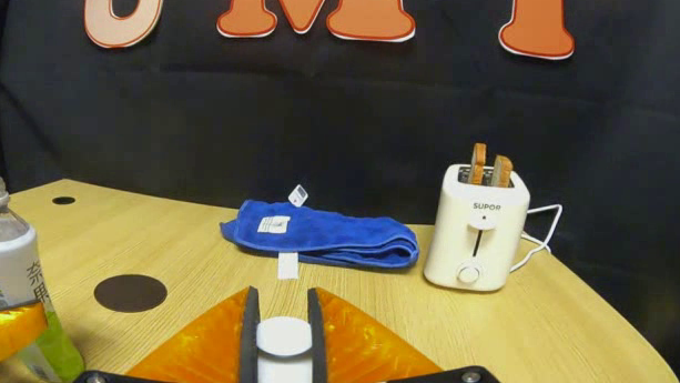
> Depth reading at the surface at (189, 73) (cm)? Format: JSON
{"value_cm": 62.3}
> Please report the distance between the lens and the toaster at (478, 239). [cm] Format: JSON
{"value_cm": 42.6}
> Based on this photo, what's the distance between the toaster at (478, 239) and the surface at (443, 83) (cm)? Format: JSON
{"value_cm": 30.4}
> Which of these is closer to the viewer: the surface at (422, 263) or the surface at (514, 283)? Format: JSON
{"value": "surface at (514, 283)"}
> Which sits in front relative to the camera, the surface at (271, 228) or the surface at (123, 273)? Format: JSON
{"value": "surface at (123, 273)"}
